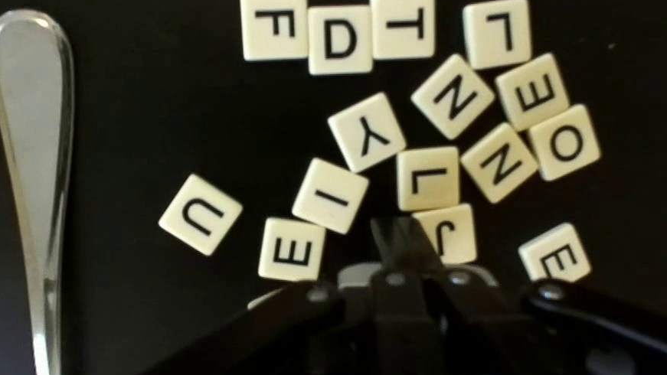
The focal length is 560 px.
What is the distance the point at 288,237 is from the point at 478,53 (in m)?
0.080

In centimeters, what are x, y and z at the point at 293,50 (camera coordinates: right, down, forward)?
(-1.2, -4.0, 16.3)

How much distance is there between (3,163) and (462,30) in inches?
5.56

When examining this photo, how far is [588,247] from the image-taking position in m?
0.193

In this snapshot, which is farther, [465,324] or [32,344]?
[32,344]

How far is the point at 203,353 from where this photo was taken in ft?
0.328

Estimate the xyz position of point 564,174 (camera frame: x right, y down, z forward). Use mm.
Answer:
(73, -4, 184)

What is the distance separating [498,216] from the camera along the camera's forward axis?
186 mm

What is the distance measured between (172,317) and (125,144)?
0.185ft

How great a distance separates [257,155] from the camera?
169mm

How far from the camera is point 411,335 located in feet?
0.328

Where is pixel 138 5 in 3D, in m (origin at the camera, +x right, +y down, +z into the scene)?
(-0.055, -0.051, 0.155)

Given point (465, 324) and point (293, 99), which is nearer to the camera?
point (465, 324)

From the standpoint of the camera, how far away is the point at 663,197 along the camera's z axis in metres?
0.194

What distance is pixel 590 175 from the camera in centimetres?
18.8

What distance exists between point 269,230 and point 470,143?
69mm

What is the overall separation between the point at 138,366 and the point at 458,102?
13.0 cm

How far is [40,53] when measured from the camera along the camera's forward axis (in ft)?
0.498

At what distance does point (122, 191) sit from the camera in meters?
0.164

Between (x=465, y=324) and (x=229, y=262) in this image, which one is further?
(x=229, y=262)
